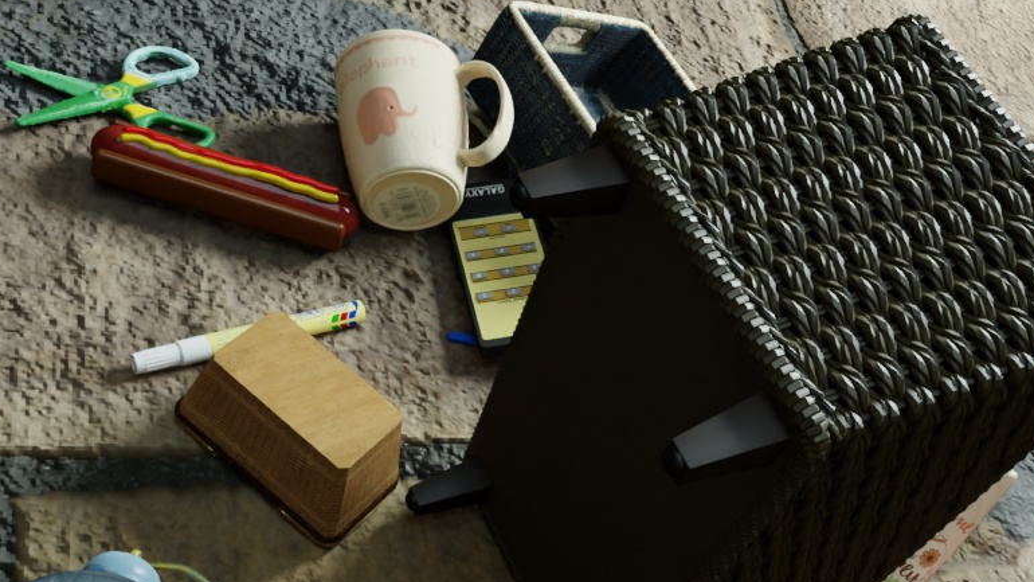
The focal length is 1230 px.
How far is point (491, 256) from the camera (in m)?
0.764
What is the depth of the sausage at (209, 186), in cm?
72.1
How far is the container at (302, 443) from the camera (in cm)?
63.4
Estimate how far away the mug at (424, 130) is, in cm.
76.6
